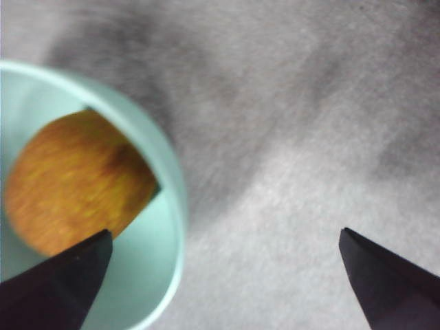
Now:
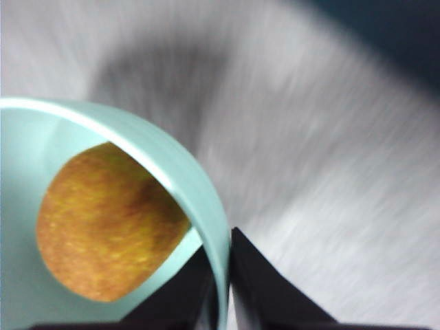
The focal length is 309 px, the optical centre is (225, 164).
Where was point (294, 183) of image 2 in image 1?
[294, 114]
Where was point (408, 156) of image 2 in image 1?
[425, 72]
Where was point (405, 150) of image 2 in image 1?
[421, 64]
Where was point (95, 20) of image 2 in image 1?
out of view
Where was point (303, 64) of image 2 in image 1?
out of view
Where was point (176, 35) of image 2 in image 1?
out of view
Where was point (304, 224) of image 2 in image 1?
[307, 162]
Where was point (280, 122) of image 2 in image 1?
[274, 40]
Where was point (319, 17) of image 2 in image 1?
out of view
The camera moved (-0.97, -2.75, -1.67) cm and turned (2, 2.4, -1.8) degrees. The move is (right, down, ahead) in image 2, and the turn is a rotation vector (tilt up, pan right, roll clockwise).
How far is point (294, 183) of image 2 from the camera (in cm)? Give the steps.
Same point in image 1: (294, 114)
Lens distortion: small
Without the rotation = (294, 114) rotated by (-2, -2.4, 1.8) degrees = (282, 127)
Shift in y = 127 - 183 = -56 px
Pixels from centre = 127 - 164 = -37 px
Depth = (focal length · move down - pixels from centre · move ahead) / shift = (309 · (-2.75) - (-37) · (-1.67)) / (-56) = (-849.75 - 61.79) / (-56) = -911.54 / (-56) = 16.3 cm
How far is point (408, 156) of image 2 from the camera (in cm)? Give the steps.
Same point in image 1: (425, 72)
Lens distortion: small
Without the rotation = (425, 72) rotated by (-2, -2.4, 1.8) degrees = (408, 92)
Shift in y = 92 - 156 = -64 px
Pixels from centre = 92 - 164 = -72 px
Depth = (focal length · move down - pixels from centre · move ahead) / shift = (309 · (-2.75) - (-72) · (-1.67)) / (-64) = (-849.75 - 120.24) / (-64) = -969.99 / (-64) = 15.2 cm
